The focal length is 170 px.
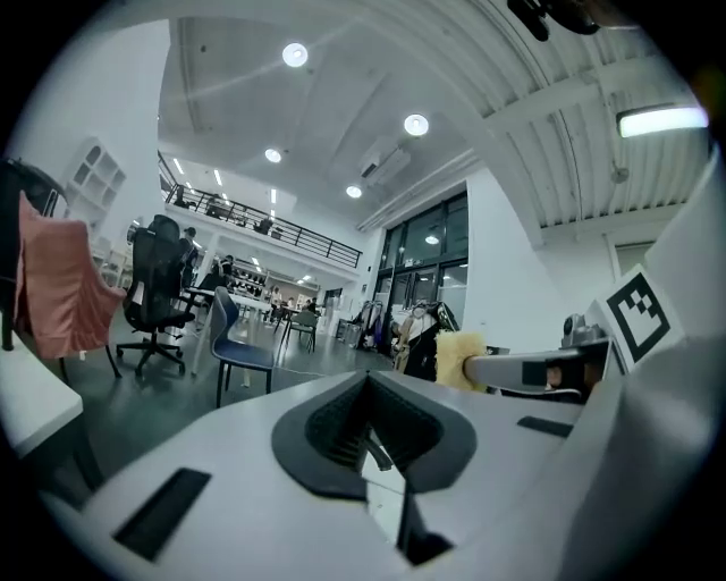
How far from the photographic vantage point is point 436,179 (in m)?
3.464

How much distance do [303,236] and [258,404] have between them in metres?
5.561

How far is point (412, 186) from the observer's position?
12.658ft

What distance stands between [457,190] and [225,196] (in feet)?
21.219

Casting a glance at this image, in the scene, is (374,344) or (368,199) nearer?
(374,344)

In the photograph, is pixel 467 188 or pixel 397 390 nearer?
pixel 397 390

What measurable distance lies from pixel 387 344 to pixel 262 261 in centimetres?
424.6

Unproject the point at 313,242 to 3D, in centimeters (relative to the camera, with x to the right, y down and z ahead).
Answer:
(-153.2, -150.0, 517.4)

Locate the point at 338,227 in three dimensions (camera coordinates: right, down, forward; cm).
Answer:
(-80.5, -213.0, 560.7)

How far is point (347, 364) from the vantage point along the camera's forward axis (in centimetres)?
271.4

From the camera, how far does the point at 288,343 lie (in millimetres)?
3039

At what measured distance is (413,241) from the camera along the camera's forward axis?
14.606ft

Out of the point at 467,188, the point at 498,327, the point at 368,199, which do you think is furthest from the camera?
the point at 368,199

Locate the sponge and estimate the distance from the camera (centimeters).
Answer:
[461, 359], 15.1 centimeters

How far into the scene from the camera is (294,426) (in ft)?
0.166

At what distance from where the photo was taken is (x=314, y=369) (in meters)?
2.136

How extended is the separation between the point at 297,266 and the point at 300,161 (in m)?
3.050

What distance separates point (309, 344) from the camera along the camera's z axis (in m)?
3.064
